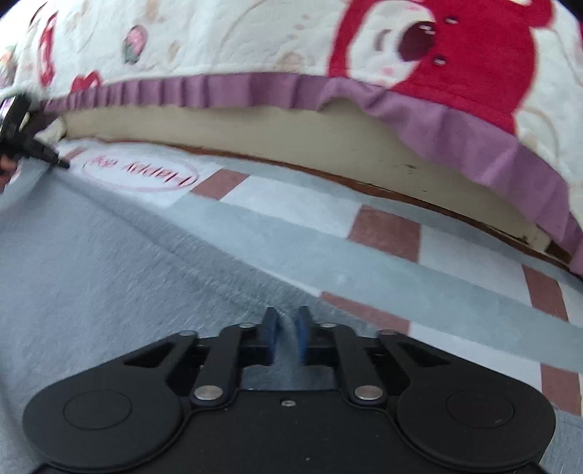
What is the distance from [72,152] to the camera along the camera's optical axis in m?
0.432

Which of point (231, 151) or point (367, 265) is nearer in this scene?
point (367, 265)

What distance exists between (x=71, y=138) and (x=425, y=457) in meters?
0.846

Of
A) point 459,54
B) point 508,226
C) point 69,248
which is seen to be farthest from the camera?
point 508,226

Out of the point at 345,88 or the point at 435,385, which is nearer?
the point at 435,385

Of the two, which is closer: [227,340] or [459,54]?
[227,340]

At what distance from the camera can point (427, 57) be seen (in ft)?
0.492

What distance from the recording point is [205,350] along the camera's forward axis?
8.3 cm

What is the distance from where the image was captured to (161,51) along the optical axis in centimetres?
28.9

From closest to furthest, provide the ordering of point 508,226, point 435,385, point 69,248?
point 435,385
point 69,248
point 508,226

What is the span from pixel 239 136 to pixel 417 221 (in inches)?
9.66

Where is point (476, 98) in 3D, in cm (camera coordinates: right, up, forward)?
(13.1, 10.6, 13.3)

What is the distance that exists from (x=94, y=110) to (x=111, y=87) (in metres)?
0.113

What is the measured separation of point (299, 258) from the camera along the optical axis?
21.6 centimetres

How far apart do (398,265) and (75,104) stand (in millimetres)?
744

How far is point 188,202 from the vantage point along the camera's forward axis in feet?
0.892

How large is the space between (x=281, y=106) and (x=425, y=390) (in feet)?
1.006

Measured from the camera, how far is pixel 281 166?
1.097 ft

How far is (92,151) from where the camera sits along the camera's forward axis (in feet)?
1.363

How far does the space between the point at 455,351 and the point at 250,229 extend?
0.635 ft

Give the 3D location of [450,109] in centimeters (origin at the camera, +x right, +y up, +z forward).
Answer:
(11.5, 10.0, 14.7)

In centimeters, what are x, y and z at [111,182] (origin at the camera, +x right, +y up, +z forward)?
(-24.2, 9.5, 31.1)

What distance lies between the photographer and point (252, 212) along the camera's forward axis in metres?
0.260
